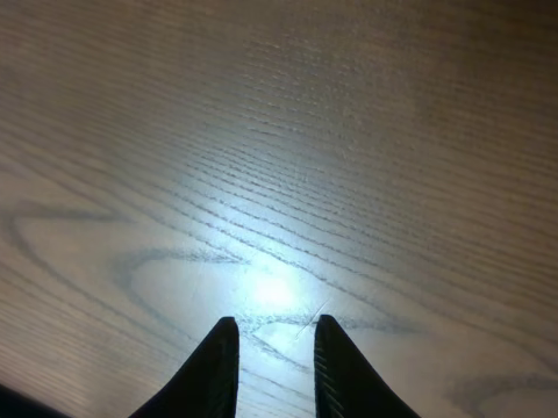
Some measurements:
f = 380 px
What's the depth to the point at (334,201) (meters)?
about 0.211 m
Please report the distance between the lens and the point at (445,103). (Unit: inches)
about 7.2 in
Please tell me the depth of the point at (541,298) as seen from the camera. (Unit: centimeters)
about 20.0 cm
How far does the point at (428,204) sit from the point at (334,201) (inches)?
about 2.0 in
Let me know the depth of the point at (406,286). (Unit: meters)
about 0.215 m
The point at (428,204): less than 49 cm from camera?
yes
